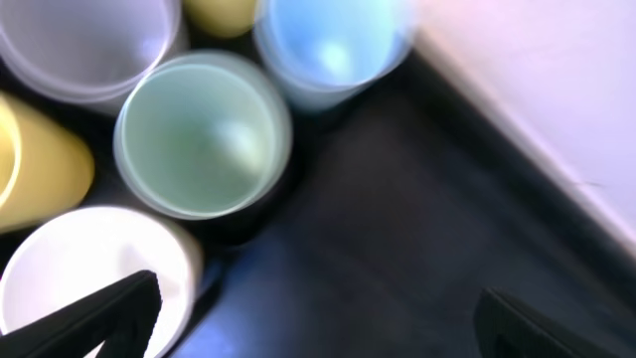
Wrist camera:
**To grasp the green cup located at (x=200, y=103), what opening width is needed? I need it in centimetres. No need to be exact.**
about 7 centimeters

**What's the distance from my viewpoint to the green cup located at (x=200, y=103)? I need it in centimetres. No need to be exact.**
about 17 centimeters

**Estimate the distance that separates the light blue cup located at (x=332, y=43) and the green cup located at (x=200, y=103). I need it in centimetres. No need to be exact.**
about 7 centimeters

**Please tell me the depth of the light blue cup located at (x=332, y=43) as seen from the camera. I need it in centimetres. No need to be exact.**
about 17 centimeters

